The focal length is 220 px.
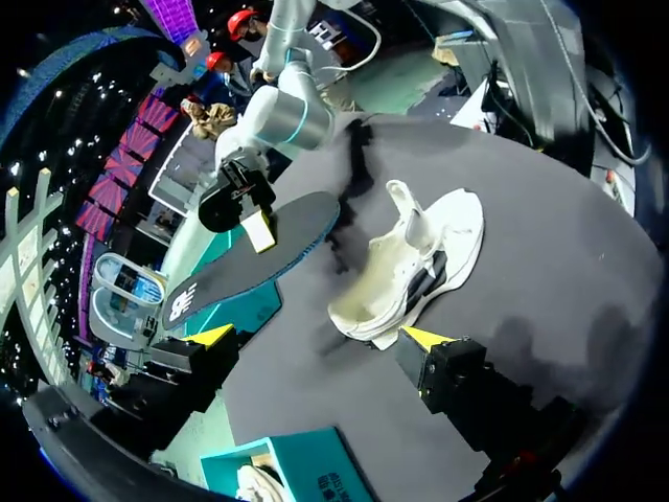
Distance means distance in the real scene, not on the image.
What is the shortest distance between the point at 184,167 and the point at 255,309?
6.548m

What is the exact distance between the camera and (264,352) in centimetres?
48.8

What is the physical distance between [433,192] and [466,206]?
0.124 metres

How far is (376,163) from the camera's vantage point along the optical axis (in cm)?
53.9

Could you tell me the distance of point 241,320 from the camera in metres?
0.500

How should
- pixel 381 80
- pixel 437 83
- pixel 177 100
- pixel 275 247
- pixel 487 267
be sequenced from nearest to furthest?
pixel 275 247 → pixel 487 267 → pixel 437 83 → pixel 381 80 → pixel 177 100

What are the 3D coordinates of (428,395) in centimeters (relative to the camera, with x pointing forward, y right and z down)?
(7.0, 4.2, 6.0)

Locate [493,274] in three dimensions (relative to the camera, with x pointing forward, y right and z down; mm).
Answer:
(256, 244, 35)

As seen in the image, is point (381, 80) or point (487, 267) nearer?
point (487, 267)

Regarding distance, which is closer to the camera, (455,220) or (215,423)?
(455,220)

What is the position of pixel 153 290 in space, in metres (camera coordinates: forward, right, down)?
(4.570, -4.724, 1.078)

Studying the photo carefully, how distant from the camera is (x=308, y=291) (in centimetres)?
49.2

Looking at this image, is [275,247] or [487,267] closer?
[275,247]

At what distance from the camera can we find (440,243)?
0.265 meters

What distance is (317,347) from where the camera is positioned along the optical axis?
40.5 centimetres

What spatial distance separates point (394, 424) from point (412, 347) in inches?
10.67

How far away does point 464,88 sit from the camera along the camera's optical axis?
4.558ft

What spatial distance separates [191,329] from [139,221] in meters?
6.977

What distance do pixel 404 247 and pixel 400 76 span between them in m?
3.305

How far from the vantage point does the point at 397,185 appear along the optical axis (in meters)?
0.233

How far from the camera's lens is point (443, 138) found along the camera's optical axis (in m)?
0.421

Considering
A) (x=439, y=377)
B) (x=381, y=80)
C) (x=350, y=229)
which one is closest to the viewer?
(x=439, y=377)

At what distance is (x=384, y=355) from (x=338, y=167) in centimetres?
54.0
